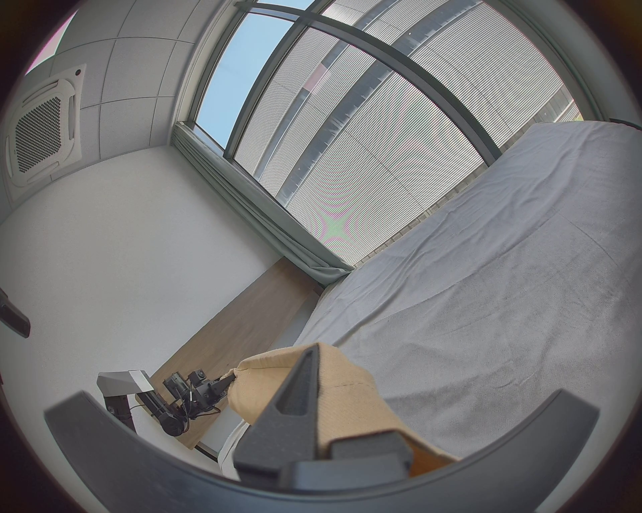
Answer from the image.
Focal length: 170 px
In this photo, of the surface at x=391, y=258 and the surface at x=398, y=397, the one closer to the camera is the surface at x=398, y=397.
In this photo, of the surface at x=339, y=292 and the surface at x=319, y=221, the one closer to the camera is the surface at x=339, y=292.
In this photo, of the surface at x=304, y=268 and the surface at x=370, y=177, the one closer to the camera is the surface at x=370, y=177.
The distance from the camera to the surface at x=364, y=270 is 1.146 m.
The straight-line distance between the surface at x=364, y=270 and the surface at x=304, y=268 is 0.507 m.
The surface at x=370, y=177 lies at a distance from the surface at x=319, y=221 of about 0.516 m.
